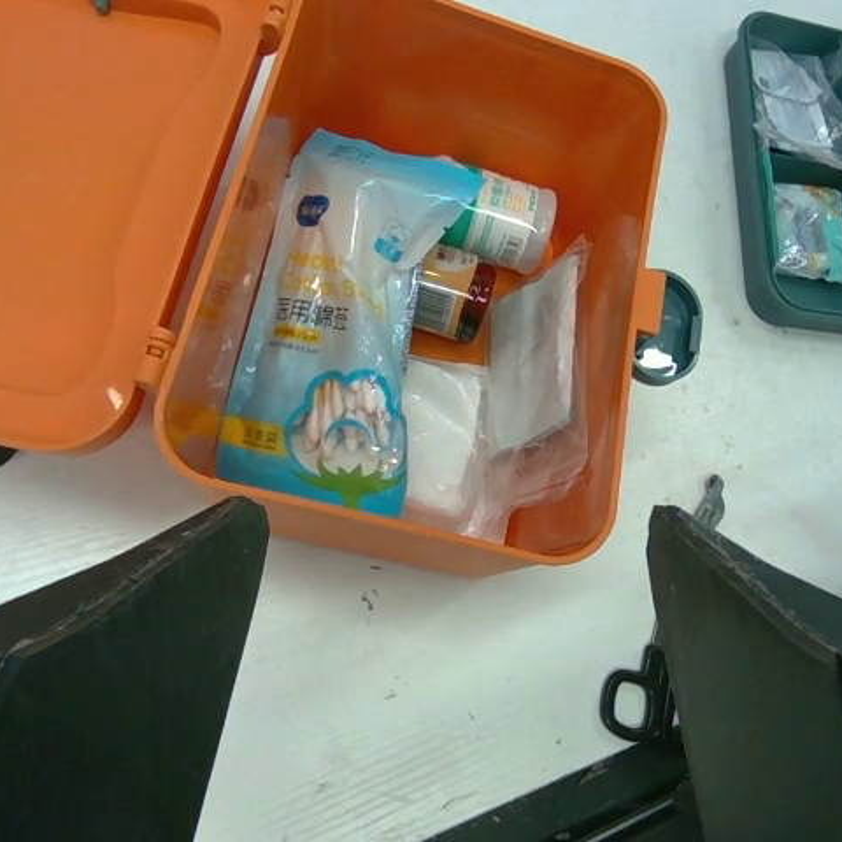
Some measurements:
(1) The teal divided tray at x=834, y=323 would end up on which side, right or left, if the picture were turned through 360°?
Solution: Right
(2) If this photo were printed across a two-page spread, which page would the teal divided tray at x=834, y=323 be on, right or left?
Solution: Right
